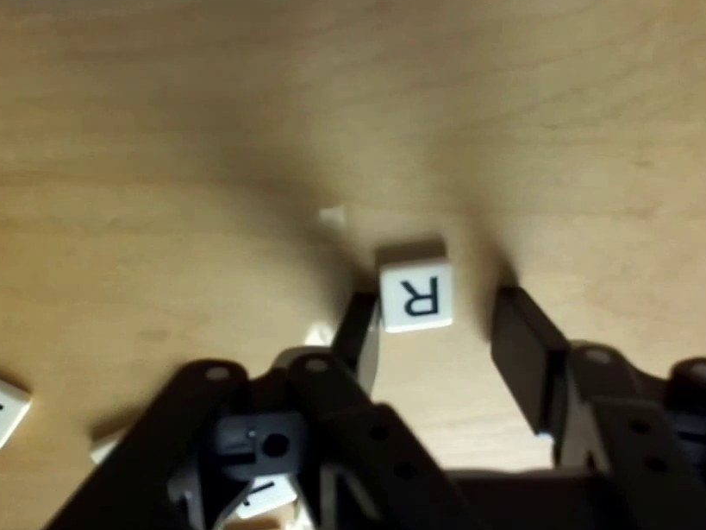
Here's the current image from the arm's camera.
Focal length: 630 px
Identify the one closer to the camera: the point at (599, 139) or the point at (182, 378).
the point at (182, 378)

Is it the point at (540, 520) or the point at (126, 319) that's farther from the camera?
the point at (126, 319)

Looking at this photo, what's the depth of the point at (582, 142)?
15.3 cm

The point at (336, 137) is how far from the camera?
14.5 cm

Please report the distance between the lens and the point at (350, 306).
15.6 cm

Measure how far the point at (336, 137) and the point at (126, 319) are from each other.
7.0 cm

